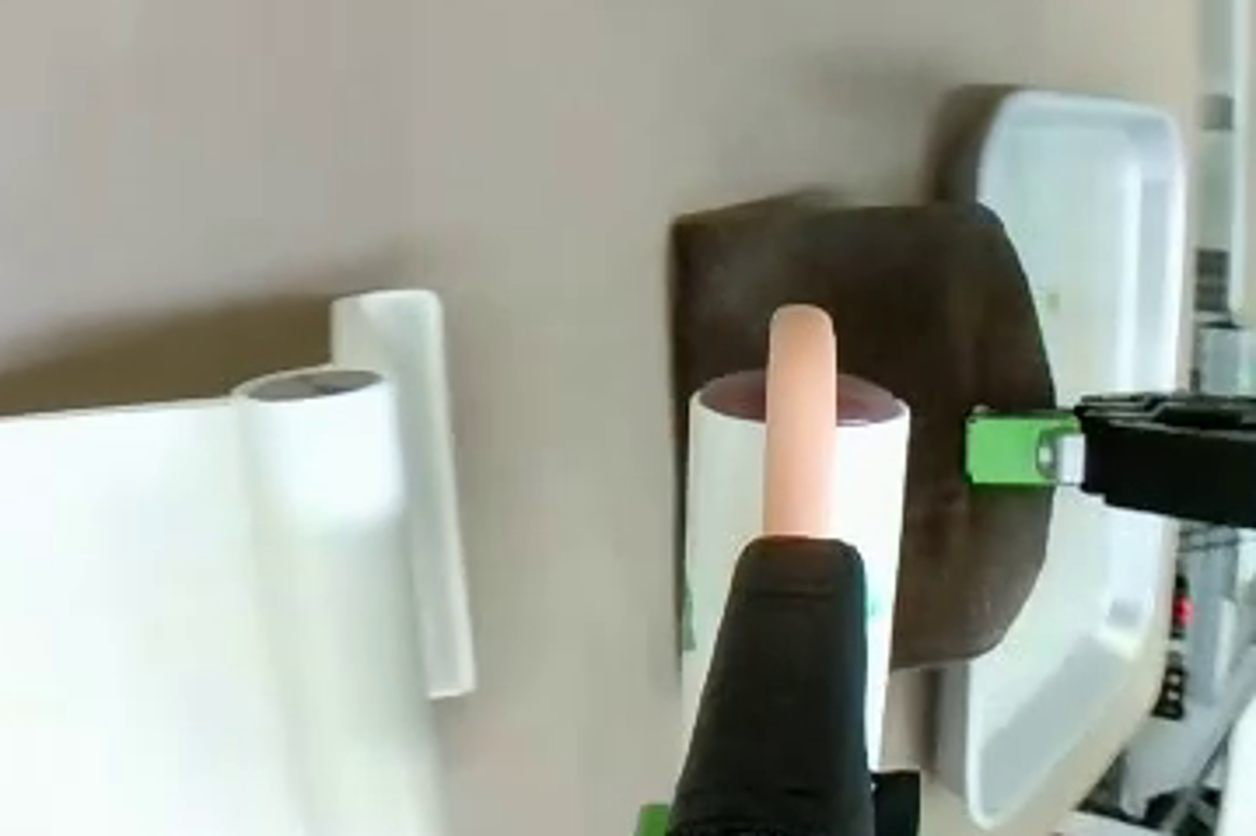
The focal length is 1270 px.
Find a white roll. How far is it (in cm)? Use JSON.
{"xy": [323, 463], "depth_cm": 19.2}
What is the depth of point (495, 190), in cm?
32.9
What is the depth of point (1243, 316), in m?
1.777
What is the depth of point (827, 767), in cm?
12.6
